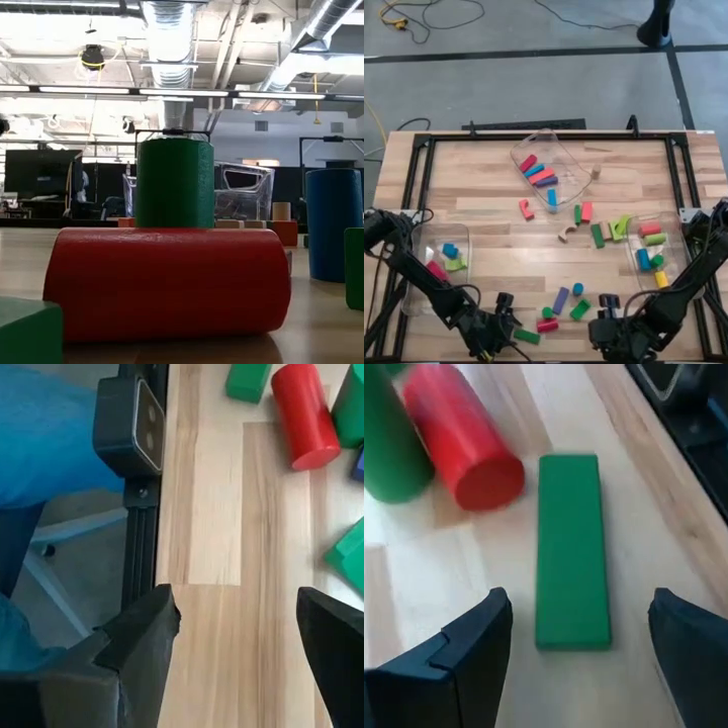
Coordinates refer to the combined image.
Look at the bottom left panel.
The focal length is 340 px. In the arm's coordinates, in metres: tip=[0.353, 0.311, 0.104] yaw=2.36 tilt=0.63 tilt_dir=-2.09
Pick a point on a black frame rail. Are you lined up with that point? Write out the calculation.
Black frame rail: at (139, 509)
Going straight down, the gripper lands at: (255, 611)
Error right in the image ≈ -0.074 m
Error up in the image ≈ 0.067 m
Image right, in the arm's axes = (cos(yaw), sin(yaw)) = (cos(2.36), sin(2.36)) = (-0.710, 0.704)
Image up, in the arm's axes = (-sin(yaw), cos(yaw)) = (-0.704, -0.710)
Move = error right · image right + error up · image up = -0.074 · (-0.710, 0.704) + 0.067 · (-0.704, -0.710) = (0.005, -0.100) m
Goal = tip + move = (0.353, 0.311) + (0.005, -0.100) = (0.358, 0.211) m
Length of the move = √(0.005² + (-0.100)²) = 0.100 m
Lined up (within 0.02 m)? 0.100 ≥ 0.02, so no
